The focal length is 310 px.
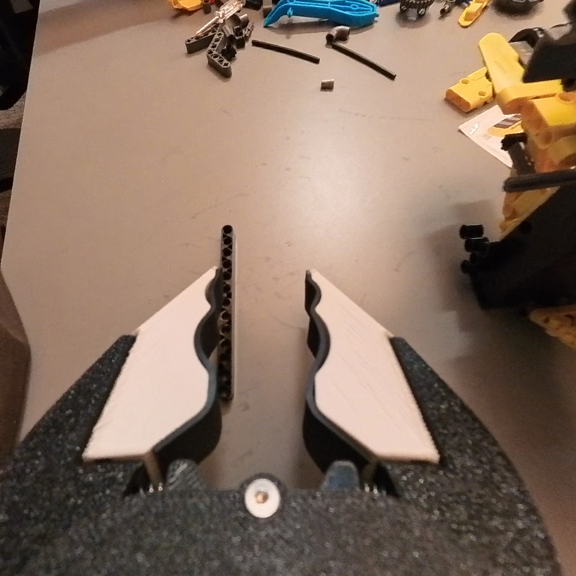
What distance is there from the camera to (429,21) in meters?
0.283

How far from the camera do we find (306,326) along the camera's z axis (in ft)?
0.559

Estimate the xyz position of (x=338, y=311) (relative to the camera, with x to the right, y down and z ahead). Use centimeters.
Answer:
(1.7, 0.9, 10.6)

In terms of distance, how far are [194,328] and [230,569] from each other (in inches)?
2.47

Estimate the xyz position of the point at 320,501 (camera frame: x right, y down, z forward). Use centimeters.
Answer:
(0.5, 3.6, 5.0)

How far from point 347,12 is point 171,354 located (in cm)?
32.5

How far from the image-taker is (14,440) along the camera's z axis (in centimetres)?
14.8

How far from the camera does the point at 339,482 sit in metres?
0.057

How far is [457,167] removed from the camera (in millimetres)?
214

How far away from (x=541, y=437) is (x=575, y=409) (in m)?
0.022

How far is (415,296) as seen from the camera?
0.579 ft

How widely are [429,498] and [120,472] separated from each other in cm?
5.8

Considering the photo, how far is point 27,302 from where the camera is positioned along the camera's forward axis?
0.591 ft

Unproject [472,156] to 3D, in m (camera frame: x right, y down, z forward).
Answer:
(0.120, -0.086, 0.218)

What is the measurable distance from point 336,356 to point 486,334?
0.392 feet

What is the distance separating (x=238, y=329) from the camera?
17.1cm

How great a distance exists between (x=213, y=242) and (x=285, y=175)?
70mm

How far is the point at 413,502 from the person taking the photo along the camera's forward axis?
0.180ft
